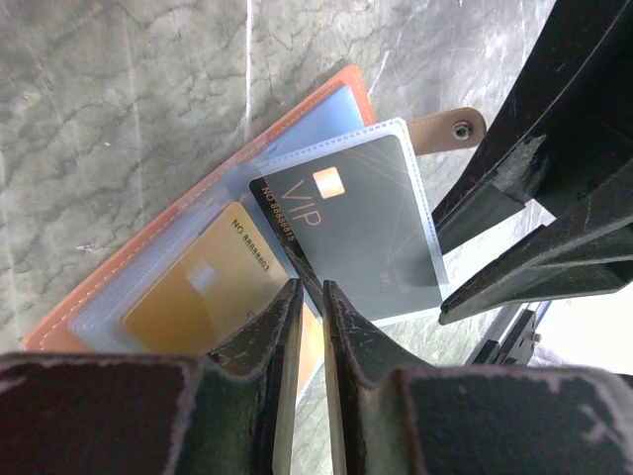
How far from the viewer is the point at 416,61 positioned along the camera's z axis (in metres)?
0.211

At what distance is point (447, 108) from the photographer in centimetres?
24.3

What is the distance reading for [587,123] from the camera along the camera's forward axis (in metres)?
0.144

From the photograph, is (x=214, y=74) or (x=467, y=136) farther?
(x=467, y=136)

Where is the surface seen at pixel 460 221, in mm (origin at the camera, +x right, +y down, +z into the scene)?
(57, -7, 153)

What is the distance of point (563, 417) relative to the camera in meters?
0.030

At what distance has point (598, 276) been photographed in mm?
156

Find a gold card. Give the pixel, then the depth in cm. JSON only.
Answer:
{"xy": [198, 297], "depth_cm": 12.3}

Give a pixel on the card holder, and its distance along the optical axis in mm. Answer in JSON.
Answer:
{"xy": [178, 218], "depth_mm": 126}

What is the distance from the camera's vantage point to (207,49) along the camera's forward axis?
0.128 m

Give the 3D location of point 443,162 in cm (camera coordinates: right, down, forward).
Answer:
(8.3, -5.0, 25.1)

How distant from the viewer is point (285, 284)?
0.138 m

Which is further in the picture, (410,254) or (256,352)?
(410,254)

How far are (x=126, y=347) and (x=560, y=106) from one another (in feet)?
0.516

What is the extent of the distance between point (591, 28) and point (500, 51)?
0.624ft

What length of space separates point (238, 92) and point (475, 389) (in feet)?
0.434

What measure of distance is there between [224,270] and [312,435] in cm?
12.4

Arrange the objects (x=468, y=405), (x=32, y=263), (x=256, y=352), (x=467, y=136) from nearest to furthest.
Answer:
1. (x=468, y=405)
2. (x=256, y=352)
3. (x=32, y=263)
4. (x=467, y=136)

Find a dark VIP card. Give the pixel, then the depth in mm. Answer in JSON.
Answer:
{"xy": [346, 228], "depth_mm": 144}

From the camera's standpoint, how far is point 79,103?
10.5 centimetres
